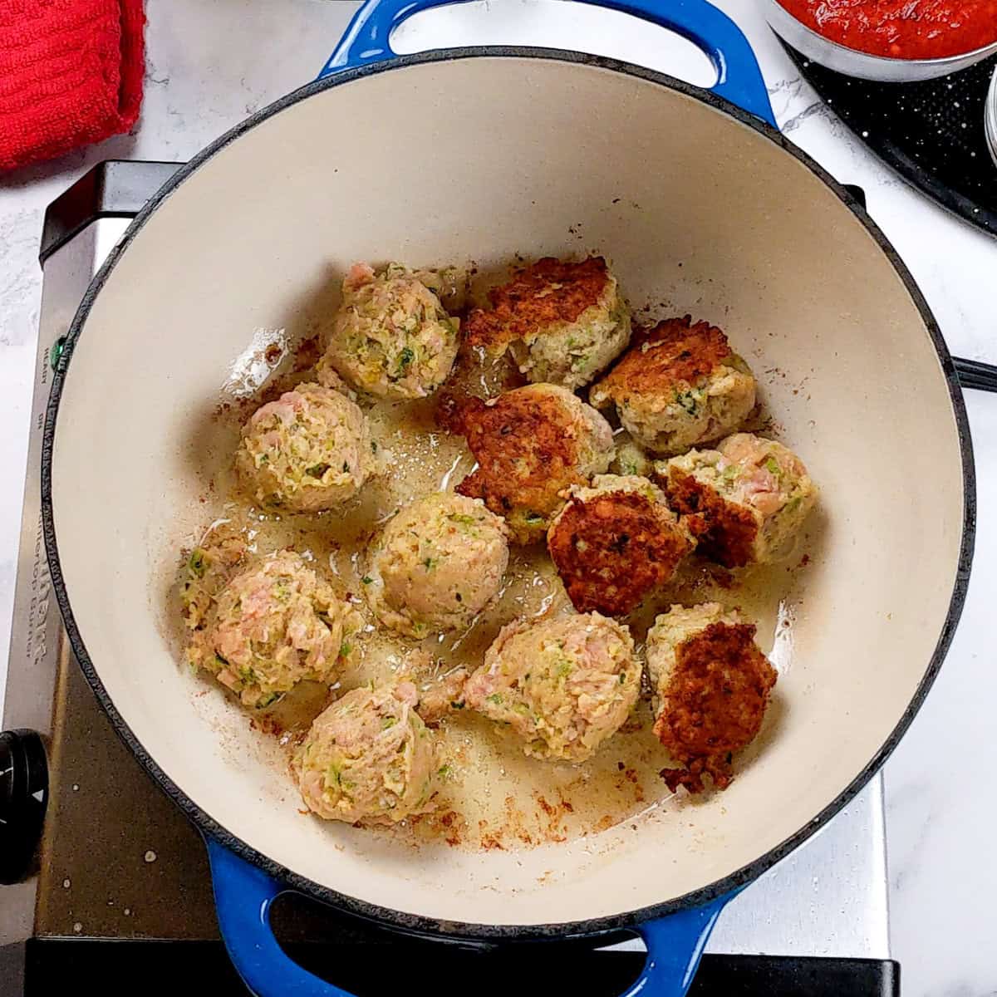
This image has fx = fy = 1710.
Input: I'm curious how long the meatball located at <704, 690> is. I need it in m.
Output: I'd guess 0.054m.
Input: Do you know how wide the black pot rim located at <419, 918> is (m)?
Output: About 0.244m across.
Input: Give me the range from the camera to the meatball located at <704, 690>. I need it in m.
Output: Roughly 0.496m.
